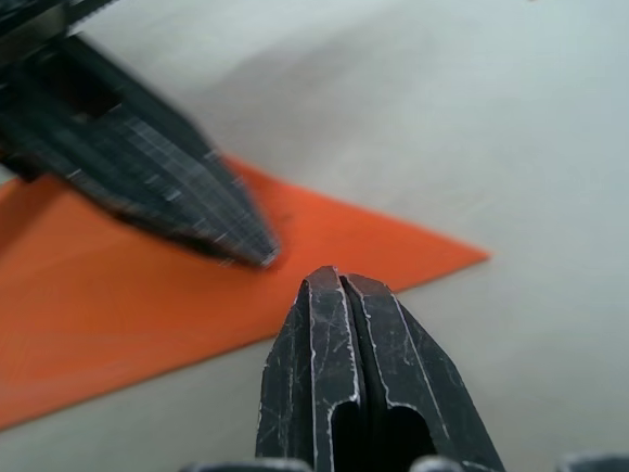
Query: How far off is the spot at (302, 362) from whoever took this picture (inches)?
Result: 2.5 inches
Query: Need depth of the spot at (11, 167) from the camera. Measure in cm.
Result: 11.6 centimetres
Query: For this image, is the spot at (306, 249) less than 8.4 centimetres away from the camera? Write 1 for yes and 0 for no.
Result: 0
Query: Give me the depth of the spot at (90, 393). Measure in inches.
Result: 3.8 inches
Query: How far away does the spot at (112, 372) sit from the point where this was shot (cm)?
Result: 9.9 centimetres
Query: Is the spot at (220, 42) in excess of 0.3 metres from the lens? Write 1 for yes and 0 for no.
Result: 0
